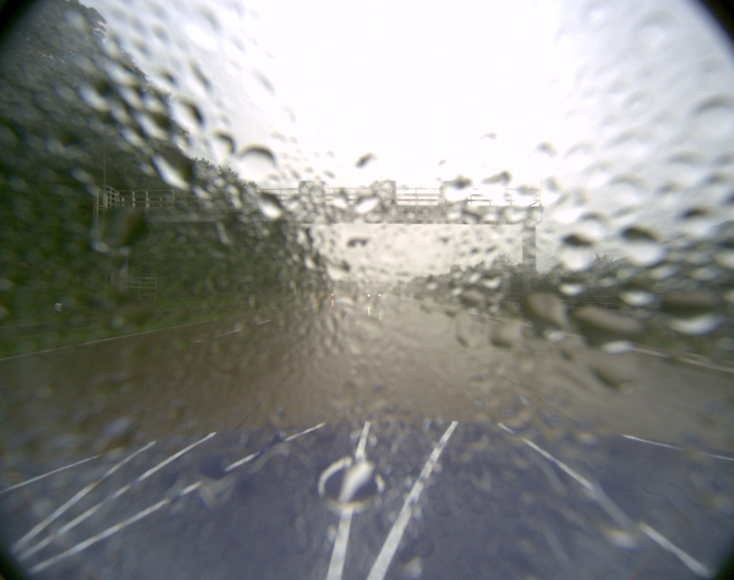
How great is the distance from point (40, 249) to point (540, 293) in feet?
88.5

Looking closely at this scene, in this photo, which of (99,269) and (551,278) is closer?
(99,269)

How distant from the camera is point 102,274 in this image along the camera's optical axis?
15796mm

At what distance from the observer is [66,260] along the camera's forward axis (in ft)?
45.3

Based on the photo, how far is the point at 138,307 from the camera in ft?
49.8

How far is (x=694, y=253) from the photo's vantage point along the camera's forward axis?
37094 millimetres

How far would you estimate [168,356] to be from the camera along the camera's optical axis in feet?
23.0

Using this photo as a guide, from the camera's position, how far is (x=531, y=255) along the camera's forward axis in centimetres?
1415

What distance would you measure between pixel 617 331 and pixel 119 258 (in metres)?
22.8

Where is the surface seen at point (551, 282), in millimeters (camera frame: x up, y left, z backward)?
(1883, -32163, -45361)

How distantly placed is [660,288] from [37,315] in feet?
162

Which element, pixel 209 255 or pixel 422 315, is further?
pixel 209 255

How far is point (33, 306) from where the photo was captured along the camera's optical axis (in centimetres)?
1115

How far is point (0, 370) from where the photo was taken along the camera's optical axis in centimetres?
584

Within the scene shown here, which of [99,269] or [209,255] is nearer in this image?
[99,269]

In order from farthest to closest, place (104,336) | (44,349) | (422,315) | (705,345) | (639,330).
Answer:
(422,315)
(104,336)
(44,349)
(639,330)
(705,345)

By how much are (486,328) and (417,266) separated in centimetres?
827

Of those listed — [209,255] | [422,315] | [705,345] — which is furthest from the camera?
[209,255]

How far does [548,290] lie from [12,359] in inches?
2242

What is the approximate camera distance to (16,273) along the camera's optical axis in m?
11.4

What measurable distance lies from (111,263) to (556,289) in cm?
5713

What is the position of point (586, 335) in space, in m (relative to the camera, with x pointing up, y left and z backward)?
(-1.38, -7.03, -8.33)

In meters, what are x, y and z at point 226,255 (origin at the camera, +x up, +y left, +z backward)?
(4.16, 15.90, -28.79)
